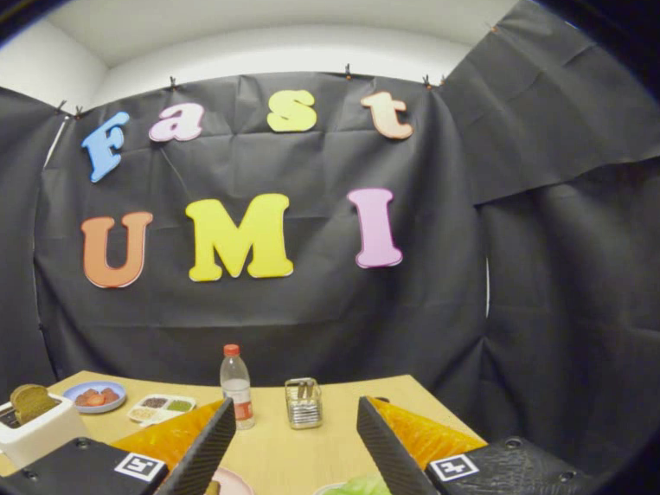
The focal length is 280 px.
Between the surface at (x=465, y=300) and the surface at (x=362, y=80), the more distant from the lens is the surface at (x=362, y=80).
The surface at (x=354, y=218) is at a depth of 37.7 inches.
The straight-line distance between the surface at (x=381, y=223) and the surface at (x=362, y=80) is 32.2 inches.
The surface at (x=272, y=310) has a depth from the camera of 35.0 inches.
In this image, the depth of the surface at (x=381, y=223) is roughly 37.9 inches.
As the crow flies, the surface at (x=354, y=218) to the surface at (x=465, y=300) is 20.6 inches.
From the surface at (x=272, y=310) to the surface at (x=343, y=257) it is 12.4 inches.
